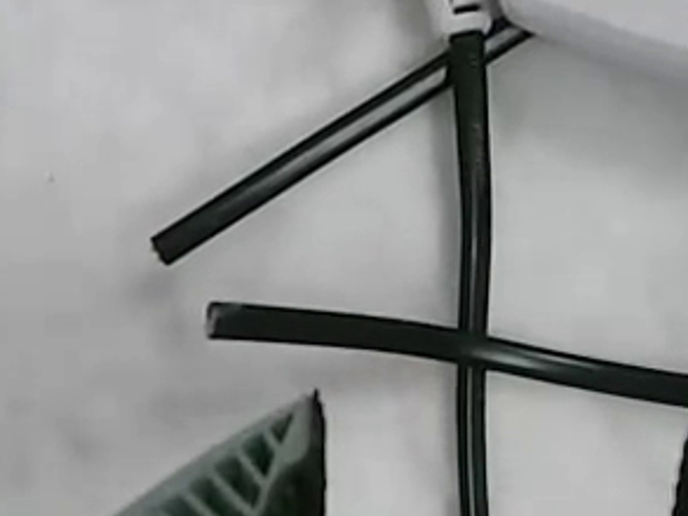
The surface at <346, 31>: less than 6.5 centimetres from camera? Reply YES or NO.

NO

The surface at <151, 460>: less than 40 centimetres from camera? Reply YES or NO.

YES

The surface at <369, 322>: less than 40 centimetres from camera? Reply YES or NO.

YES

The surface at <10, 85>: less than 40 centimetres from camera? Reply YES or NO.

YES

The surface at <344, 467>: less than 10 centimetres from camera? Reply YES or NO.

NO

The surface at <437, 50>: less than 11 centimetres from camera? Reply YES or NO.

NO

